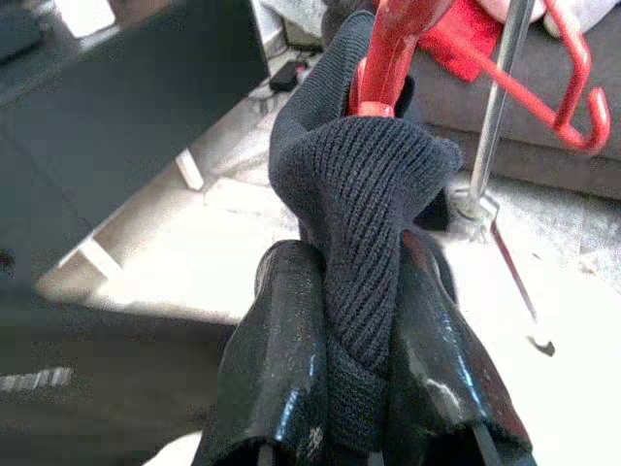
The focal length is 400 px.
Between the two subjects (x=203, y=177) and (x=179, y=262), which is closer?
(x=179, y=262)

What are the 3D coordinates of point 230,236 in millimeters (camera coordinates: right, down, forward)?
(-236, 9, 1091)

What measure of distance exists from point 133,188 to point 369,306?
1.012 metres

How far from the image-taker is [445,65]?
0.805 metres

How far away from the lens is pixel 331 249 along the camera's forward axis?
2.81 inches

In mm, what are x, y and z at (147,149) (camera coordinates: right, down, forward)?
(-408, -204, 949)

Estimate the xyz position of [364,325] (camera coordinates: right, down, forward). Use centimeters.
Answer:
(0.8, 1.5, 6.2)

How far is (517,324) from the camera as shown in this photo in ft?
2.735

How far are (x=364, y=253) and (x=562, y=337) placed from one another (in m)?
0.916

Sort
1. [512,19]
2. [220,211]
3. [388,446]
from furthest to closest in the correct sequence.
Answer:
1. [220,211]
2. [512,19]
3. [388,446]

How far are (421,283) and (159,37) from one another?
3.293ft

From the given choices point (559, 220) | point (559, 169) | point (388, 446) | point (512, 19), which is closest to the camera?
point (388, 446)

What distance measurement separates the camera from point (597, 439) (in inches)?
26.95

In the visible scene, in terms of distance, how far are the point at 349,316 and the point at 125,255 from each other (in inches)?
45.65

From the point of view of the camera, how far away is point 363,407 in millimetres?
61

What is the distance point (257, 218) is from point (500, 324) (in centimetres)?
67.7

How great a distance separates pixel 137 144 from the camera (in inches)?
36.42

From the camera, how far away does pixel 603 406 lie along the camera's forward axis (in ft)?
2.346

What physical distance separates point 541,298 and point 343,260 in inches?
37.29

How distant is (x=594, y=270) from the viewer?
2.904 ft

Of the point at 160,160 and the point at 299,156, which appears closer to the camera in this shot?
the point at 299,156

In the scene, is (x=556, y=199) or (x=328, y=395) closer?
(x=328, y=395)

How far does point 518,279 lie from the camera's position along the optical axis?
27.45 inches
